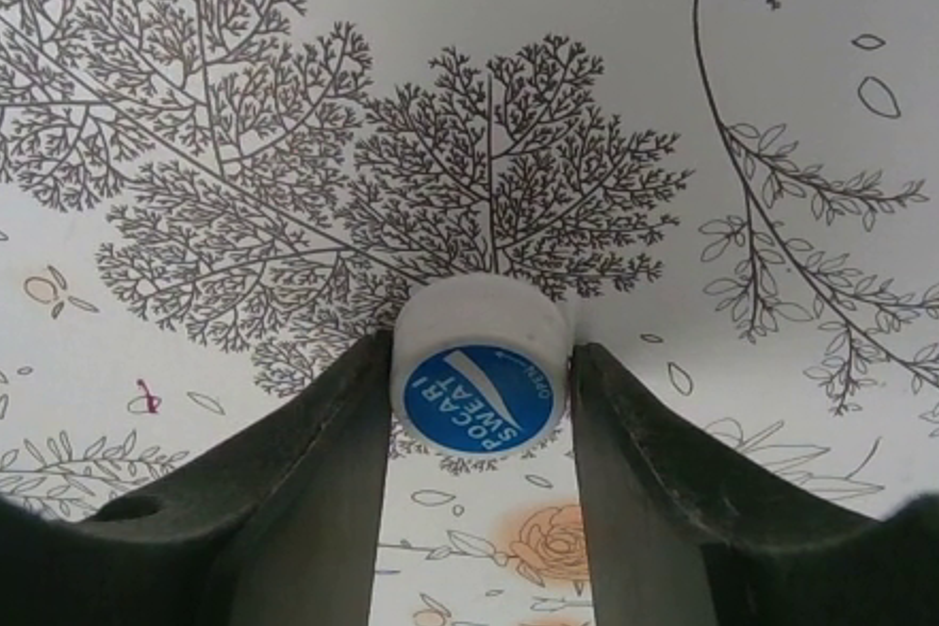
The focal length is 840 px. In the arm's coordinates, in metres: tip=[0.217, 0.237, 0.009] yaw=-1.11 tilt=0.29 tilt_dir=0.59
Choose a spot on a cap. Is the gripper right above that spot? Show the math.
Cap: pixel (475, 375)
Spot straight below the gripper: (479, 355)
Error right in the image ~ 0.000 m
Error up in the image ~ 0.007 m (as if seen from straight overhead; perspective puts the point's pixel below the landing spot)
Image right, in the arm's axes = (cos(yaw), sin(yaw)) = (cos(-1.11), sin(-1.11)) = (0.445, -0.896)
Image up, in the arm's axes = (-sin(yaw), cos(yaw)) = (0.896, 0.445)
Move = error right * image right + error up * image up = 0.000 * (0.445, -0.896) + 0.007 * (0.896, 0.445) = (0.006, 0.003) m
Goal = tip + move = (0.217, 0.237) + (0.006, 0.003) = (0.223, 0.240) m
Distance to move = sqrt(0.006**2 + 0.003**2) = 0.007 m
Lined up (within 0.02 m)? 0.007 < 0.02, so yes
